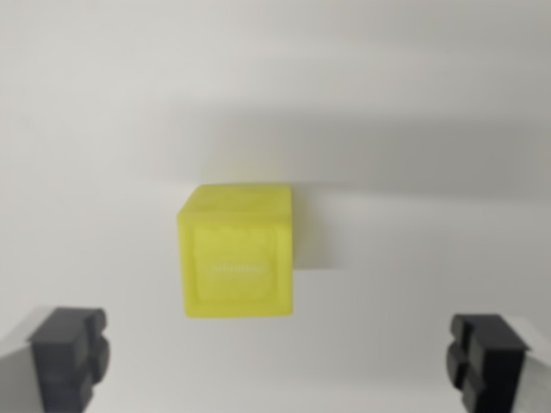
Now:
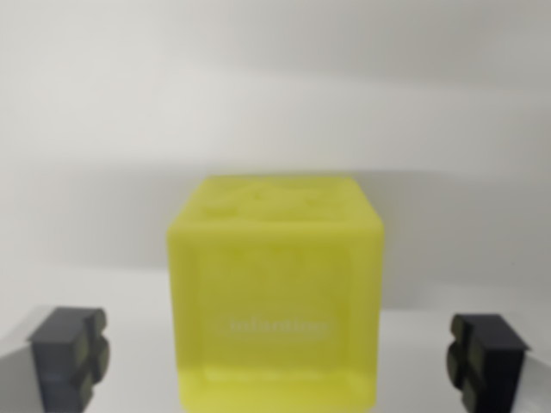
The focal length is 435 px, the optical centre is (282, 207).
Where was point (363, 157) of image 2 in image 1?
[296, 174]
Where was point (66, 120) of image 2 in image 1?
[114, 152]
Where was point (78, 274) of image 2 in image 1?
[120, 247]
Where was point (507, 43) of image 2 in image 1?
[379, 105]
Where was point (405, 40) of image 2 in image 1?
[318, 104]
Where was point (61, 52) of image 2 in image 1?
[111, 112]
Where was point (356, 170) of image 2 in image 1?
[292, 181]
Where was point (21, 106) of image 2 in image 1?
[86, 143]
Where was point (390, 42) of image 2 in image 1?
[309, 105]
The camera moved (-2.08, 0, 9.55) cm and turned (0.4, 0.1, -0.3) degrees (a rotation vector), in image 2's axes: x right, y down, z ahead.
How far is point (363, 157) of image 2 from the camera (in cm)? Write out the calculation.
Same point in image 1: (296, 174)
Lens distortion: small
Corrected for the turn = (296, 174) rotated by (-0.4, -0.1, 0.3) degrees = (295, 177)
Parallax in x = 295 − 363 = -68 px
Pixels from centre = 295 − 282 = 13 px
Depth = (focal length × move right − pixels from centre × move ahead) ÷ parallax = (435 × (-2.08) − 13 × 9.55) ÷ (-68) = (-904.8 − 124.15) ÷ (-68) = -1028.95 ÷ (-68) = 15.1 cm
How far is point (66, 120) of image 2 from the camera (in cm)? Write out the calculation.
Same point in image 1: (114, 152)
Lens distortion: small
Corrected for the turn = (114, 152) rotated by (-0.4, -0.1, 0.3) degrees = (114, 154)
Parallax in x = 114 − 66 = 48 px
Pixels from centre = 114 − 282 = -168 px
Depth = (focal length × move right − pixels from centre × move ahead) ÷ parallax = (435 × (-2.08) − (-168) × 9.55) ÷ 48 = (-904.8 − (-1604.4)) ÷ 48 = 699.6 ÷ 48 = 14.6 cm
